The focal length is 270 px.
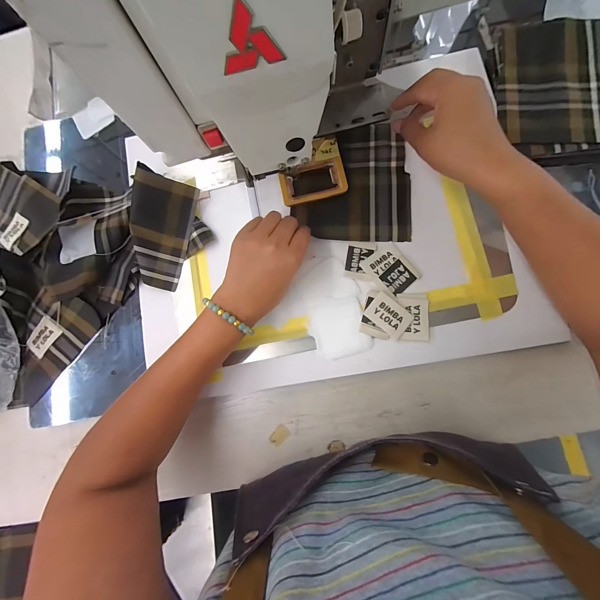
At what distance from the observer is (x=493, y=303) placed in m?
0.307

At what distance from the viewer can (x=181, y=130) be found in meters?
0.208

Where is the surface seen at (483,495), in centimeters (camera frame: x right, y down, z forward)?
(13.2, 14.0, 19.1)

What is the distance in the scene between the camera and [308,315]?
32.6 cm

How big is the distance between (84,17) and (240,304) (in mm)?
207

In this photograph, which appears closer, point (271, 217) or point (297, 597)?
point (297, 597)

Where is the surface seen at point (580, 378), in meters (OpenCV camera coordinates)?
(0.309, 0.086, 0.294)

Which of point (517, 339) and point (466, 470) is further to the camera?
point (517, 339)

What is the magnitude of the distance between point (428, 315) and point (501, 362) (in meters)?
0.100

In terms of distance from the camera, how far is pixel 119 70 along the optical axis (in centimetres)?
16.0

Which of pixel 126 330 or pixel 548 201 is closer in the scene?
pixel 548 201

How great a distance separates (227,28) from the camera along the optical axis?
5.64 inches

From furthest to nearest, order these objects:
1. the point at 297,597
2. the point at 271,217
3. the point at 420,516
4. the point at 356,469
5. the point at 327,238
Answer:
the point at 327,238 > the point at 271,217 > the point at 356,469 > the point at 420,516 > the point at 297,597

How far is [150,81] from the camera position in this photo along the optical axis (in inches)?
6.73

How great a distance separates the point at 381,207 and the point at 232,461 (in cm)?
36.5

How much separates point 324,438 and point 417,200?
31.9 cm

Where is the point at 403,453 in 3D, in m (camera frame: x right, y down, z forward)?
(0.090, 0.133, 0.231)

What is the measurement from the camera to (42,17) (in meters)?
0.131

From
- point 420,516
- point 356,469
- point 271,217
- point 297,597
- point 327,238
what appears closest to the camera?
point 297,597

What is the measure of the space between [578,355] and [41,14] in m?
0.507

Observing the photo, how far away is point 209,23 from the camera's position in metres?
0.141

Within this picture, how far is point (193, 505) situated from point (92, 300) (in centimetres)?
49.5

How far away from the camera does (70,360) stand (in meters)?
0.350
